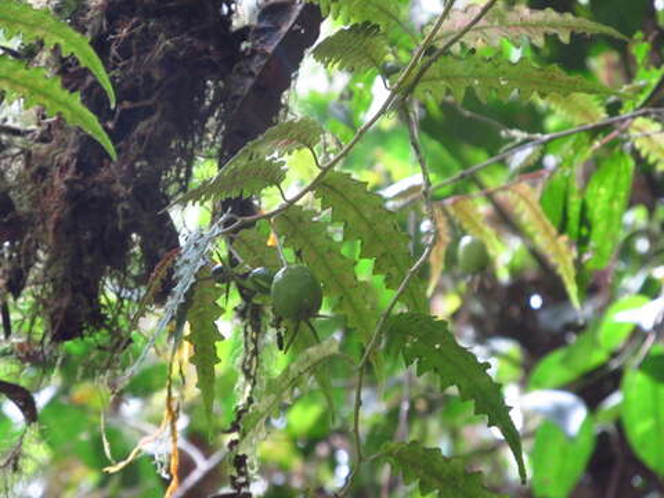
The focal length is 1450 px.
Width-wise, the green fruit at <296, 293> comes in at 0.02 m.
The green fruit at <296, 293> lies at roughly 0.53 m from the camera.
